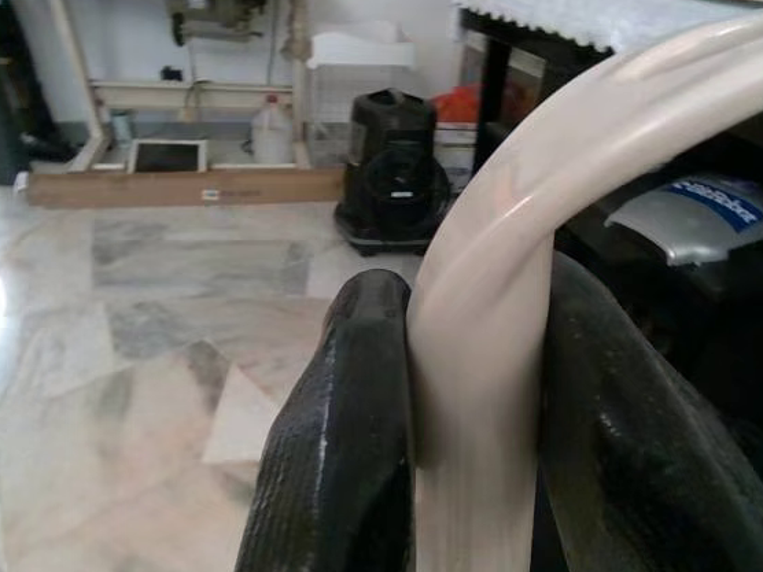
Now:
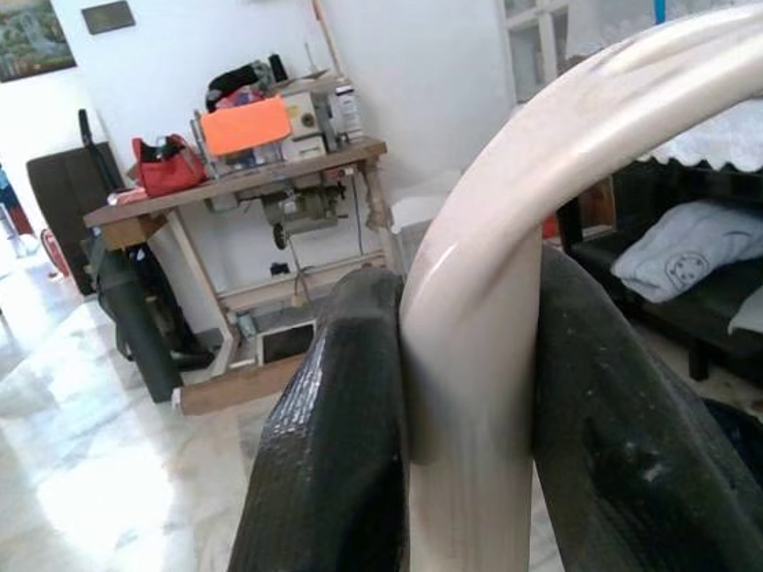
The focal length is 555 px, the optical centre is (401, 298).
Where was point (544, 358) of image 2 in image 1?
on the gripper
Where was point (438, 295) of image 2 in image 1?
moved
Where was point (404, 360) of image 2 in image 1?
on the gripper
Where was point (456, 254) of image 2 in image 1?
moved
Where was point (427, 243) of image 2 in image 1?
moved
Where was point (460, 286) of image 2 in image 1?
moved
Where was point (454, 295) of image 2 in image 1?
moved
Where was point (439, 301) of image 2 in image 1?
moved
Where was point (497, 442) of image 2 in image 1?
on the gripper
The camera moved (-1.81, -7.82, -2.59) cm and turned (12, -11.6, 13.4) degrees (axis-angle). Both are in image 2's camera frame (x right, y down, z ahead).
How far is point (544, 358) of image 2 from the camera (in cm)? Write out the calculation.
Same point in image 1: it moves with the camera, so can't triangulate
Depth ≈ 7.3 cm
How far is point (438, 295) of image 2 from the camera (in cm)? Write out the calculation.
Same point in image 1: it moved, so can't triangulate
Depth ≈ 6.5 cm
